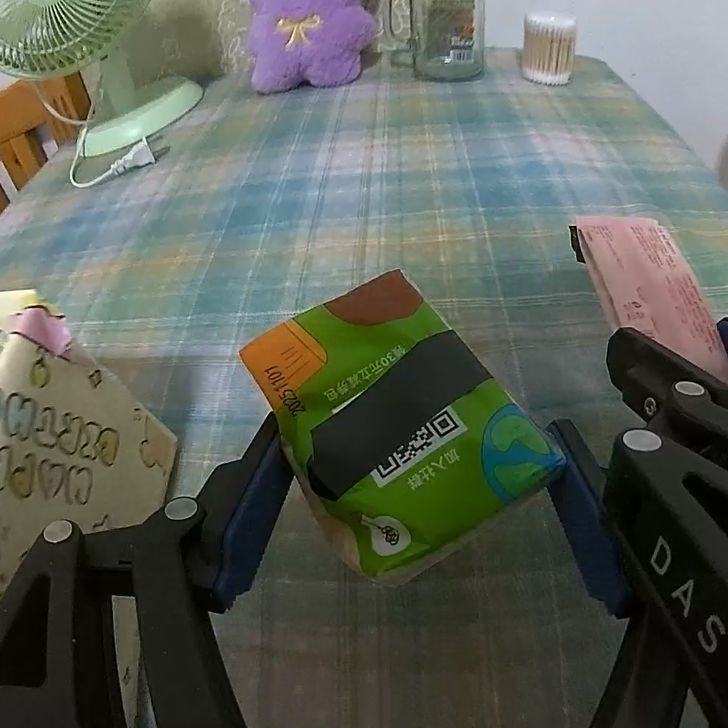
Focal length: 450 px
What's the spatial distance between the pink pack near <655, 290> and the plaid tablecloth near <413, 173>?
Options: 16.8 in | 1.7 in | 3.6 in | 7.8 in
7.8 in
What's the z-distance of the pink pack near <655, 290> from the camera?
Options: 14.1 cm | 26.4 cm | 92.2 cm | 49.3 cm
14.1 cm
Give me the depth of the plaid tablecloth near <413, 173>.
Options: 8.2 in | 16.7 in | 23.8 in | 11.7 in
11.7 in
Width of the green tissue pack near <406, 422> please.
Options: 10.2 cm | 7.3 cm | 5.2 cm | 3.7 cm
5.2 cm
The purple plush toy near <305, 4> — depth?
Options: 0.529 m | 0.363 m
0.363 m
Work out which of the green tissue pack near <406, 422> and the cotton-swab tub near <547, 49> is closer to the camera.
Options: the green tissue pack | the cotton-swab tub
the green tissue pack
